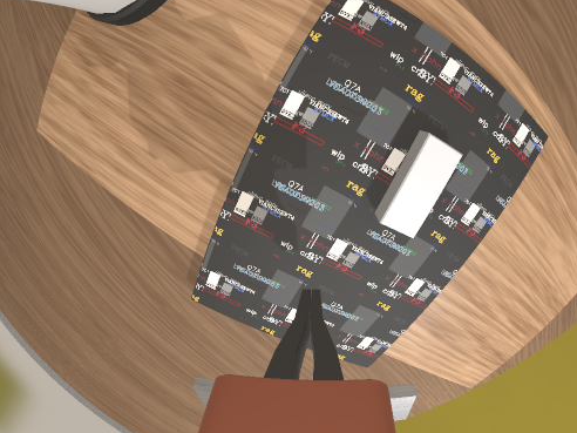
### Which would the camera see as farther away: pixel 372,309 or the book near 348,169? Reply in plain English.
Of the two, pixel 372,309 and the book near 348,169, the farther is pixel 372,309.

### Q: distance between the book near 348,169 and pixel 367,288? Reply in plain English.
The direct distance between the book near 348,169 and pixel 367,288 works out to 0.087 metres.

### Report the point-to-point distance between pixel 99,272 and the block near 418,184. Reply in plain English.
The vector from pixel 99,272 to the block near 418,184 has a length of 0.294 metres.

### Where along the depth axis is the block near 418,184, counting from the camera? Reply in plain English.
Seen from the camera, the block near 418,184 lies at a depth of 0.139 metres.

